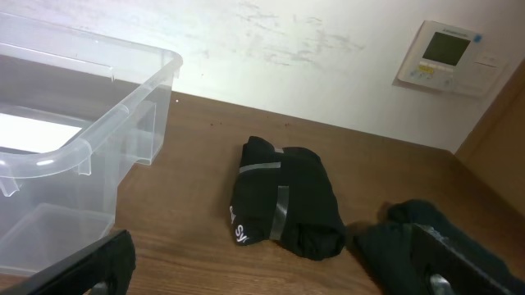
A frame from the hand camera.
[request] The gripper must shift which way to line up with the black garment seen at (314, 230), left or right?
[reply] right
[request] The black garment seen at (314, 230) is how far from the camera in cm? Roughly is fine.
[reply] about 29 cm
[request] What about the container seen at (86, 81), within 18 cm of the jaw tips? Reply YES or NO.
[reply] NO
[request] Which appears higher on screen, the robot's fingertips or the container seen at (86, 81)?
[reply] the container seen at (86, 81)
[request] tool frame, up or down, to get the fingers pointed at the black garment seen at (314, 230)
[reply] down
